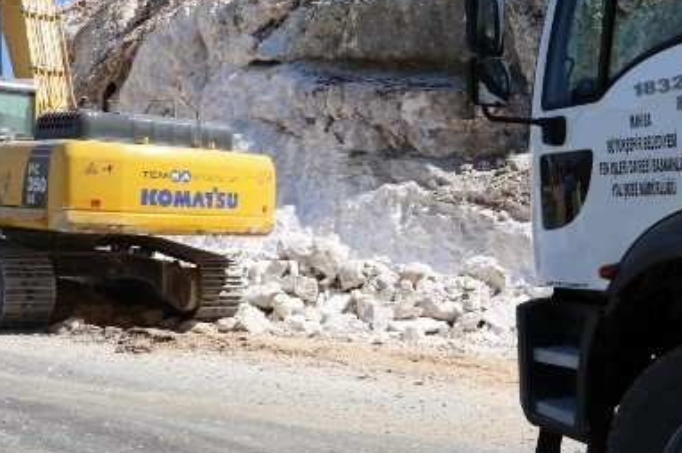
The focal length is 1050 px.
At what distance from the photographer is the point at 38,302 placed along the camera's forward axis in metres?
12.1

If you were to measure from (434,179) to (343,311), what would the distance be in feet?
21.6

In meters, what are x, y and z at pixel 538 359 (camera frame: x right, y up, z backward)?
(0.82, -0.55, -4.40)

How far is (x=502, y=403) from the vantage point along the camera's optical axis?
8369 mm

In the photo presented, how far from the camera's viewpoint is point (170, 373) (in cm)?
943

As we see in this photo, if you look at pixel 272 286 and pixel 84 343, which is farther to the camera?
pixel 272 286

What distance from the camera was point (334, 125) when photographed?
842 inches

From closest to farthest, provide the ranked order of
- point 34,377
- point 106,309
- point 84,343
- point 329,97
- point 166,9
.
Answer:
point 34,377, point 84,343, point 106,309, point 329,97, point 166,9

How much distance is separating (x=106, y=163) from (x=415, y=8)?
1126cm

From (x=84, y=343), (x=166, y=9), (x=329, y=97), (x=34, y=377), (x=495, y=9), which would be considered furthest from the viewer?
(x=166, y=9)

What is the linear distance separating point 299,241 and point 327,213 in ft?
10.9

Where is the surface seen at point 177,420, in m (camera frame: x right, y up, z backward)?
(-1.12, -1.33, -7.32)

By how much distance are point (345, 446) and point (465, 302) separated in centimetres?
675

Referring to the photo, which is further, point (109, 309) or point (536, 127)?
point (109, 309)

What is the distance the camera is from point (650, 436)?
143 inches

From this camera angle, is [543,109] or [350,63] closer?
[543,109]

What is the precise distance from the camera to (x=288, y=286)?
46.9 feet

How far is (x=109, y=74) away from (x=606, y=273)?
965 inches

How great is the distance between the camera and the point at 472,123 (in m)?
19.9

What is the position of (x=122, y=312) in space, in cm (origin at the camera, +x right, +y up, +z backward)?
(-284, -112, -1381)

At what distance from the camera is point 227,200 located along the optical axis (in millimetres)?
12144

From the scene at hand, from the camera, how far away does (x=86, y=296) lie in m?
14.3

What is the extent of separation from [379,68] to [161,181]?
419 inches
